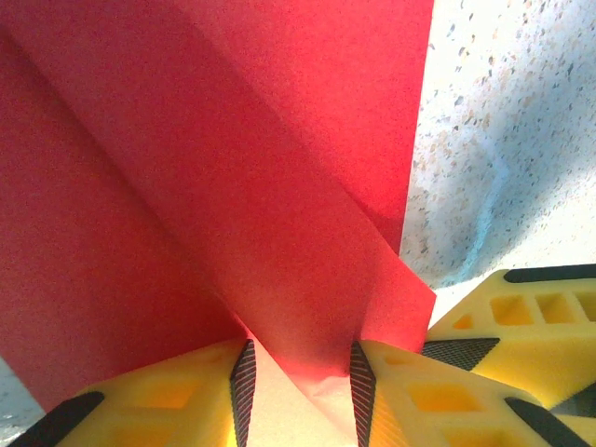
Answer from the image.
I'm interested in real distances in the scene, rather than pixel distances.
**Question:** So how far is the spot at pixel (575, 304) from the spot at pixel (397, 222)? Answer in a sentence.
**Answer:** In the real scene, the spot at pixel (575, 304) and the spot at pixel (397, 222) are separated by 5.7 cm, point to point.

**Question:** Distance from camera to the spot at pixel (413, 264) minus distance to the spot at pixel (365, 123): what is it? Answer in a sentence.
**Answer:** Taking the spot at pixel (365, 123) as the reference, the spot at pixel (413, 264) is farther away by 4.6 cm.

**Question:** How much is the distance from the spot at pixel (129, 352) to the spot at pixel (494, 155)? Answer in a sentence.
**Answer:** Between the spot at pixel (129, 352) and the spot at pixel (494, 155), the distance is 12.7 cm.

